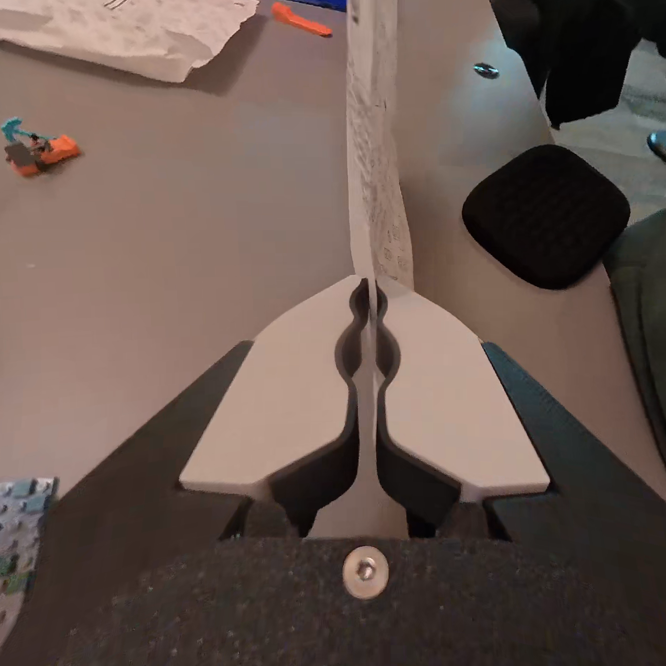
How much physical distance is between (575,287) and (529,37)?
2.433 feet

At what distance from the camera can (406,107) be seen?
40.4 cm

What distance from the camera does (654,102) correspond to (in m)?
1.921

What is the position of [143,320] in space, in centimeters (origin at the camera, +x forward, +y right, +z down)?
(26.6, -12.2, -1.0)

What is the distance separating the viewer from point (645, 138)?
175.7cm

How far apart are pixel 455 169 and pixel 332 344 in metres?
0.346

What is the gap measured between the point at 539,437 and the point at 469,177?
360mm

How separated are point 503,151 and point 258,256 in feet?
0.971

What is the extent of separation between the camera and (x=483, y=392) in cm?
7.9

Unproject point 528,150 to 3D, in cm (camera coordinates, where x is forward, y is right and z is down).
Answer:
(39.8, 22.0, -20.6)

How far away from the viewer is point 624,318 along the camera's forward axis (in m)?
0.293

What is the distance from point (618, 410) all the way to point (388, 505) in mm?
190

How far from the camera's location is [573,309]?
0.308 m

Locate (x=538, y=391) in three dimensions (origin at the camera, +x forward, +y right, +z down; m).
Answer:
(0.079, 0.044, 0.012)

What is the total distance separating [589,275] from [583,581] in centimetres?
35.6

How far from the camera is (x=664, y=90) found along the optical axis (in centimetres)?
200.4

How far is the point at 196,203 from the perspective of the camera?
31.3 cm

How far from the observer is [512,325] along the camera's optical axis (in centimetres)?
29.6
